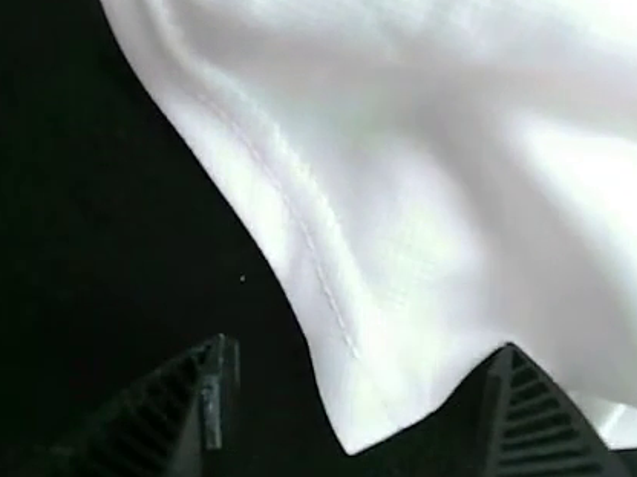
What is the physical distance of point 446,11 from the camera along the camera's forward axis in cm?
12.9

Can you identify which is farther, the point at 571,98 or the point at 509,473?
the point at 571,98

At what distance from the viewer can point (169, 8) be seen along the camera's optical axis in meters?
0.128

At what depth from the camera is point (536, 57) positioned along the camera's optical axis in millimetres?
134

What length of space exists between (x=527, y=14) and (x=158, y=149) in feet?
0.240

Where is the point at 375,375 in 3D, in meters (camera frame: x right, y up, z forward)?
(0.012, -0.030, 0.153)

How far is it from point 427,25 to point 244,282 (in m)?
0.063

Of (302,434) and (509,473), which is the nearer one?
(509,473)

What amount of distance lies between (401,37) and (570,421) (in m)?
0.072

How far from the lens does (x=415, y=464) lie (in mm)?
164

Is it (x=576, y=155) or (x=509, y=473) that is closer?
(x=509, y=473)

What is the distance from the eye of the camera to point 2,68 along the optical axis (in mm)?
130

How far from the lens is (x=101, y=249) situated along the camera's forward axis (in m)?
0.143

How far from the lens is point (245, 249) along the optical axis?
0.146 m

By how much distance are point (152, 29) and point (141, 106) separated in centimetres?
1.5

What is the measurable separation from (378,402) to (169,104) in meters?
0.078

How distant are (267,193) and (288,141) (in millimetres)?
12

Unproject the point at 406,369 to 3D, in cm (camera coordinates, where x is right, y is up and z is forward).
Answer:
(1.9, -2.9, 15.4)

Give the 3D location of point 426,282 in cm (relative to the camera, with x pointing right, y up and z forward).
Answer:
(2.3, -0.9, 15.0)

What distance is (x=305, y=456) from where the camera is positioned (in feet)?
0.529

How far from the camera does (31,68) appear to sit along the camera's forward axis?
13.1cm
